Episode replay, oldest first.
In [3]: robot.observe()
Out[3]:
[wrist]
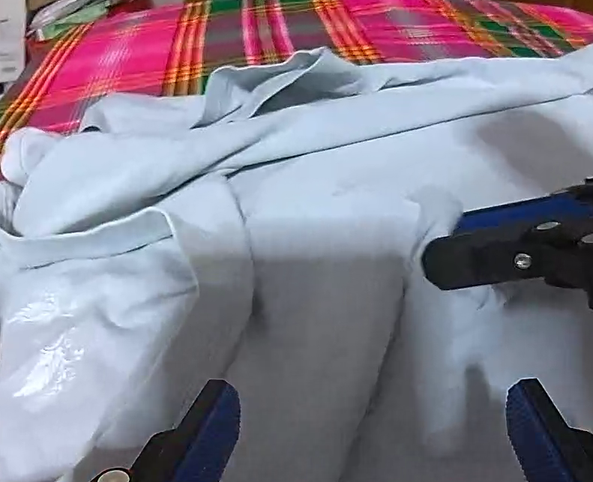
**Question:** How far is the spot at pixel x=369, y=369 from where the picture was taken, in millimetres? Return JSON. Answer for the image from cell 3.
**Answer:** {"result_mm": 147}

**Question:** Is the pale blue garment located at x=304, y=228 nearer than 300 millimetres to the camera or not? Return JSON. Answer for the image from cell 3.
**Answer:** {"result": true}

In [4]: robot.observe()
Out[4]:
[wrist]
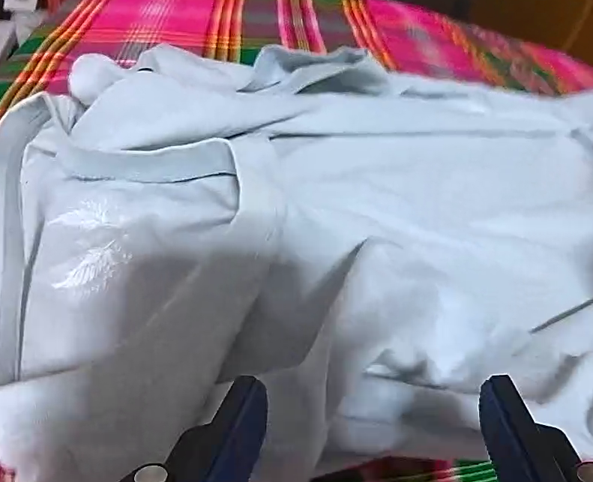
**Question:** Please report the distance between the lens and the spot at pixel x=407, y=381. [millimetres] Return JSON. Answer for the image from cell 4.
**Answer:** {"result_mm": 170}

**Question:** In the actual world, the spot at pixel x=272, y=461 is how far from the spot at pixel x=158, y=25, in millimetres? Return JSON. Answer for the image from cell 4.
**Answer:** {"result_mm": 375}

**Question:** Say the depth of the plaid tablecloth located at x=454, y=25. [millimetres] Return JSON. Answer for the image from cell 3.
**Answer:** {"result_mm": 411}

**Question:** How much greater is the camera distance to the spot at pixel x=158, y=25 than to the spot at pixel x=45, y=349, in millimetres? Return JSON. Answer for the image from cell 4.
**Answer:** {"result_mm": 214}

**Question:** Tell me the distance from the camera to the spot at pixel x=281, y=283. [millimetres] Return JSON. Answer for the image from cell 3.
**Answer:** {"result_mm": 177}

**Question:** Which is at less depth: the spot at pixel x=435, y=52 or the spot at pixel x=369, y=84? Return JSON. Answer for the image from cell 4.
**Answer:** {"result": "spot at pixel x=369, y=84"}

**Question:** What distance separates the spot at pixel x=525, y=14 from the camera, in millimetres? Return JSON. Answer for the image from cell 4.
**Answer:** {"result_mm": 973}

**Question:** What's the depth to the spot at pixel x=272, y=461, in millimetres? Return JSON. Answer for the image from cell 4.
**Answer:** {"result_mm": 130}

